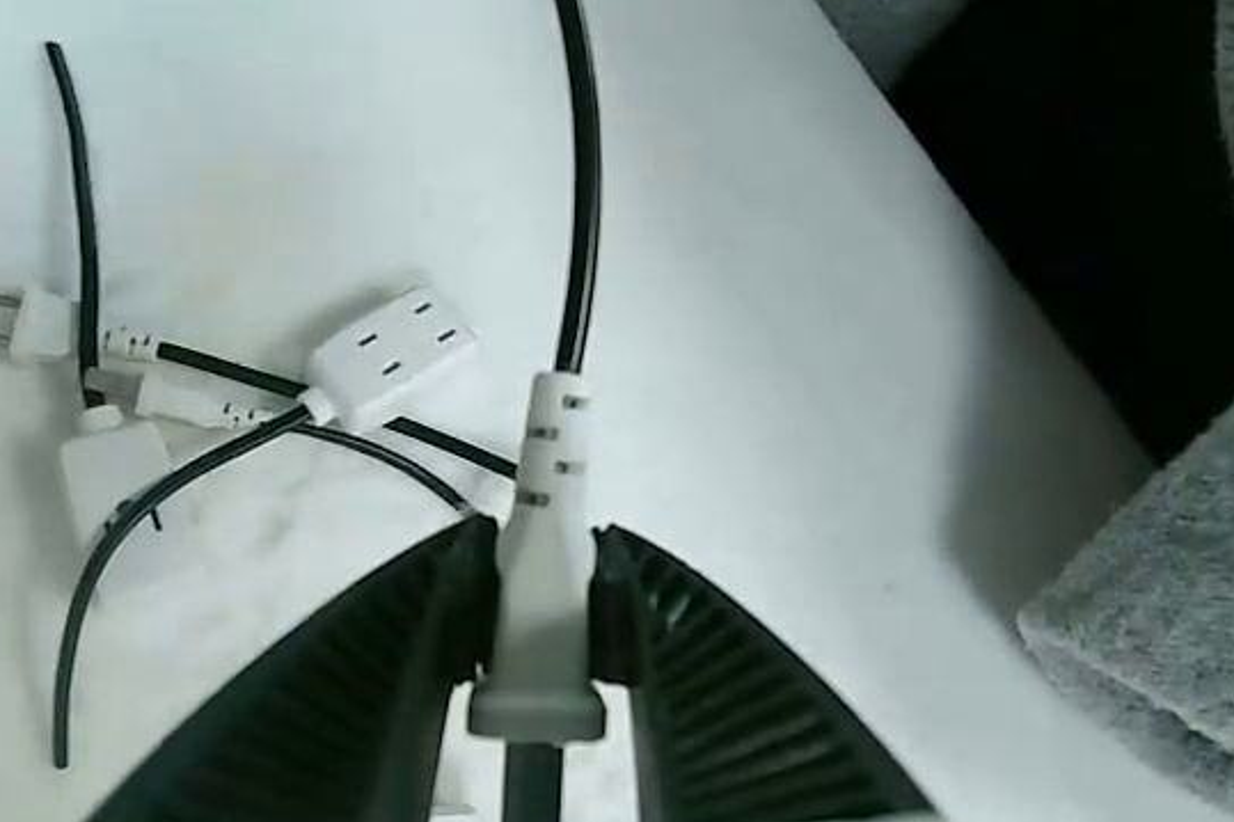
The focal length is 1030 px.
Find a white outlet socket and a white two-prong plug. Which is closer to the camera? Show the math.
White outlet socket: pixel (394, 358), depth ≈ 32.8 cm
White two-prong plug: pixel (532, 619), depth ≈ 12.2 cm
Compare the depths: 12.2 < 32.8
Closer to the camera: white two-prong plug
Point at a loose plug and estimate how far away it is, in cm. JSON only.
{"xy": [14, 326], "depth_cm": 30.5}
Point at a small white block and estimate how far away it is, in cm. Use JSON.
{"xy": [111, 477], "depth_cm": 30.0}
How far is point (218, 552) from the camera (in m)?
0.304
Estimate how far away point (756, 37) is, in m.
0.446
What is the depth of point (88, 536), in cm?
29.2
